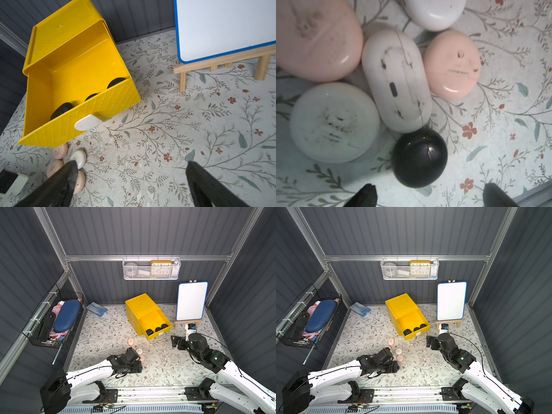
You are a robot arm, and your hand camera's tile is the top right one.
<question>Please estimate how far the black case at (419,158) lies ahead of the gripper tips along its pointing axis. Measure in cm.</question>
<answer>1.8 centimetres from the fingertips.</answer>
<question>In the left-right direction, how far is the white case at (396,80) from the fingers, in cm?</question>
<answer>Probably 2.0 centimetres to the left.</answer>
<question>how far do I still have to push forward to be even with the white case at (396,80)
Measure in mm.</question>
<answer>23 millimetres or so.</answer>
